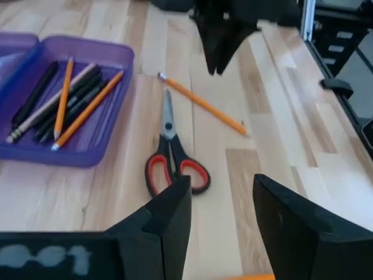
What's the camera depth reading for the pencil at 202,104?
Somewhere near 393 mm.
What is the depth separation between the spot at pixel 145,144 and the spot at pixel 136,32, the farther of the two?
It's 169 mm farther away.
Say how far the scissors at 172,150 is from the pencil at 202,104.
103 mm
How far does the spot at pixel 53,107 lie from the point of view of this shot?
About 346 mm.
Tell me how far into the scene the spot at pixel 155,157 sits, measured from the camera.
About 315 mm from the camera.
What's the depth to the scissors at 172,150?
It's about 330 mm away.
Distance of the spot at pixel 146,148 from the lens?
Roughly 332 mm from the viewpoint.
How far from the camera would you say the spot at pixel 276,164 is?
About 340 mm from the camera.
